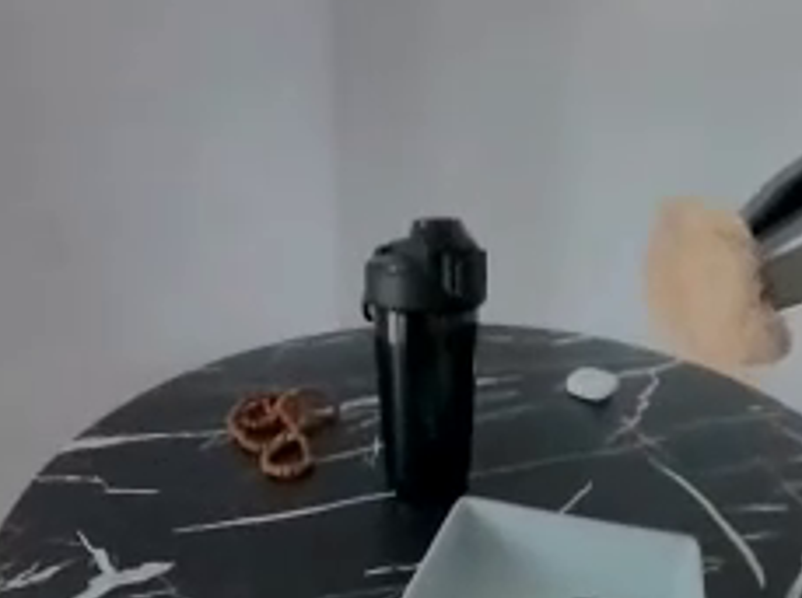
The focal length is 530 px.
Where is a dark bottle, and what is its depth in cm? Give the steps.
Position in the image: (425, 358)
Opposite edges: (376, 363), (474, 363)
Span in pixels = 474 - 376 = 98 px
Physical span ≈ 7.0 cm
Depth = focal length * physical span / span in pixels = 530 * 7.0 / 98 = 37.9 cm
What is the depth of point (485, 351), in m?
0.724
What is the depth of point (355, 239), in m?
1.165
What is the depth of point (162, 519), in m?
0.365
